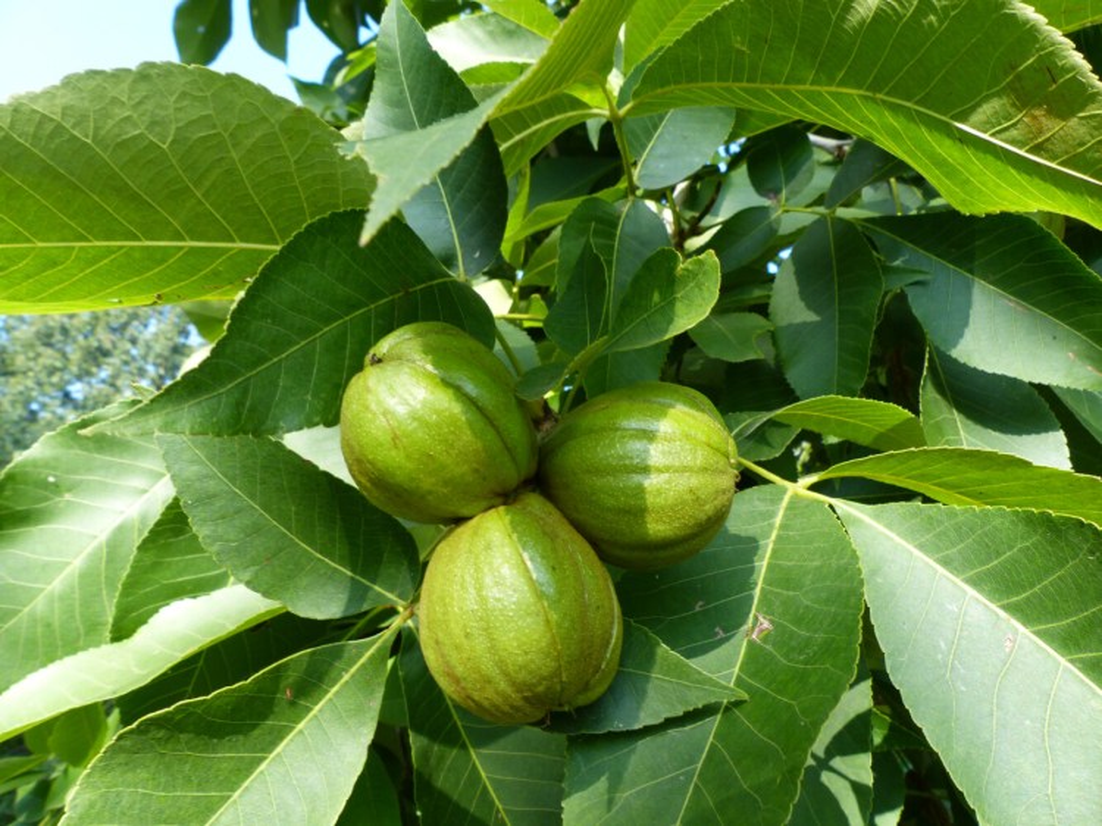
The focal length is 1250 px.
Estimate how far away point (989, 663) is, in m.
0.263
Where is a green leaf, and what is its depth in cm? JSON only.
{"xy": [312, 332], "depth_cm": 27.0}
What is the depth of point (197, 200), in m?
0.280
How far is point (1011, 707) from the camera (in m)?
0.258
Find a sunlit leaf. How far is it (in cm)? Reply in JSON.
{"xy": [247, 748], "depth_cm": 25.7}
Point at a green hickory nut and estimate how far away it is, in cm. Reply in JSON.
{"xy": [517, 616], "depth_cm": 24.1}
